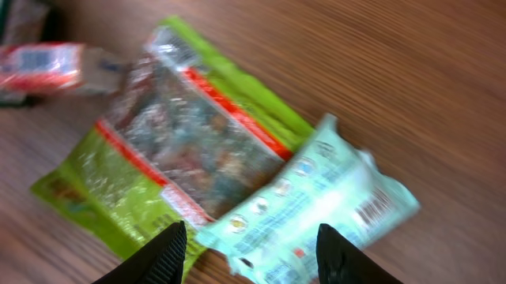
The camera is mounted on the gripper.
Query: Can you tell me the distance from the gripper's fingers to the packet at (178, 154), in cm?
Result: 11.2 cm
